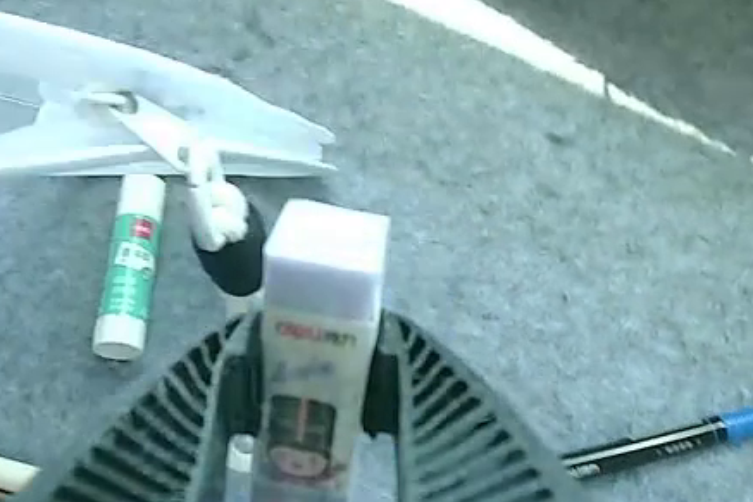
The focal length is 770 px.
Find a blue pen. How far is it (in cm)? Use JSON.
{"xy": [733, 428], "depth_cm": 28.2}
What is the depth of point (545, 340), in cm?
31.3
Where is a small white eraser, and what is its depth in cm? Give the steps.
Location: (326, 249)
Edges: (263, 376), (365, 386)
Size in pixels = sqrt((365 - 263)^2 + (386 - 376)^2) = 102 px
Physical size: about 1.6 cm
Distance = focal length * physical size / size in pixels = 770 * 1.6 / 102 = 12.1 cm
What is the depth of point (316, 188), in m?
0.358
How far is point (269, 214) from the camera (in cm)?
35.1
